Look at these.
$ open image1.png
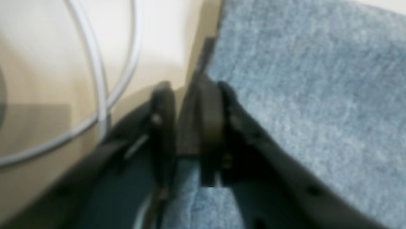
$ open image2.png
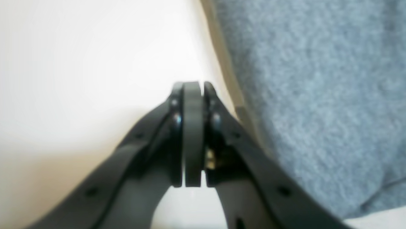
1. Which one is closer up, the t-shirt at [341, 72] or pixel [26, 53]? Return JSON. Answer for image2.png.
{"result": "t-shirt at [341, 72]"}
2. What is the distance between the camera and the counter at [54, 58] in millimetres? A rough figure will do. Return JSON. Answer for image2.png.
{"result_mm": 173}
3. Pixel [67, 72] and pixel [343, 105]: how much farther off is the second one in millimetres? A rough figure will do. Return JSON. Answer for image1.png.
{"result_mm": 28}
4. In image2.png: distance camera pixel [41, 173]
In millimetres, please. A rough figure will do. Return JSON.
{"result_mm": 173}
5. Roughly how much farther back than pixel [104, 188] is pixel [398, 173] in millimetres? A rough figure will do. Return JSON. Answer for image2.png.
{"result_mm": 87}
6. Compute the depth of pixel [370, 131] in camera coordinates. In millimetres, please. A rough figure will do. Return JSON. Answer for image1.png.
{"result_mm": 138}
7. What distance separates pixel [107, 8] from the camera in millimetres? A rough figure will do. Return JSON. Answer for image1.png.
{"result_mm": 107}
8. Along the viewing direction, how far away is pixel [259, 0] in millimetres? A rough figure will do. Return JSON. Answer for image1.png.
{"result_mm": 108}
